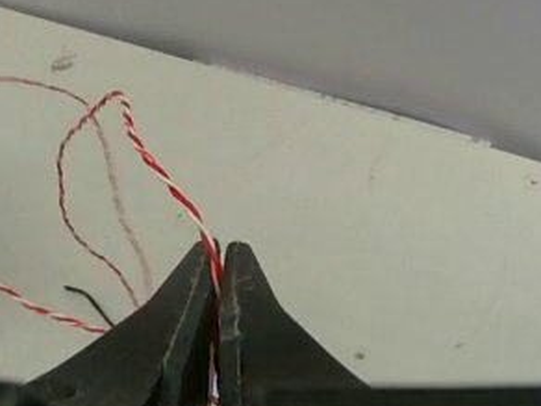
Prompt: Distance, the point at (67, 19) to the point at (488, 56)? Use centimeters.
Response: 50.4 centimeters

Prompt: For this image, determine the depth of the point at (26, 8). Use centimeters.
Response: 86.0 centimeters

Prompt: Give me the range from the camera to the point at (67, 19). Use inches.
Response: 33.0 inches

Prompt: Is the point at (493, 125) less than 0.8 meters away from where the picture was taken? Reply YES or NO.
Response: YES

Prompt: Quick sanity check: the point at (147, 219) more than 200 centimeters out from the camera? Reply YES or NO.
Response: NO

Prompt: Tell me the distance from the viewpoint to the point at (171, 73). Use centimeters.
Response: 75.9 centimeters

